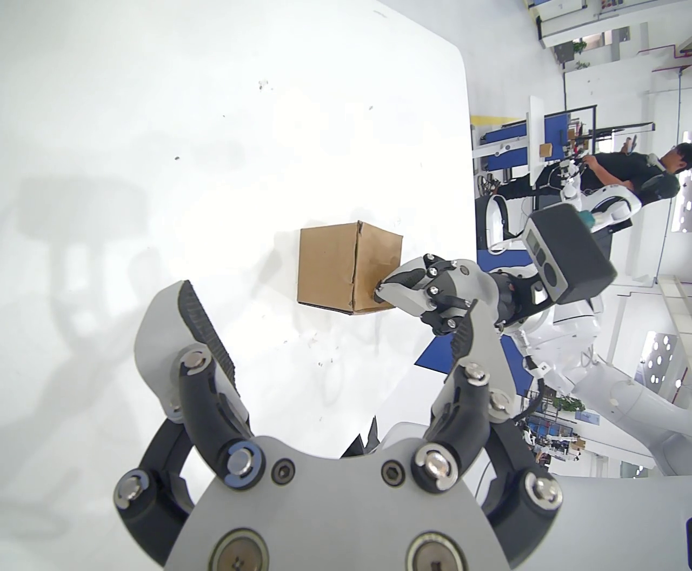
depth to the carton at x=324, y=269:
0.259 metres
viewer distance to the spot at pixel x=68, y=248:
0.152 metres
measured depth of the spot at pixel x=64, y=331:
0.153 metres
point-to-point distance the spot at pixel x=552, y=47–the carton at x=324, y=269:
8.000 metres
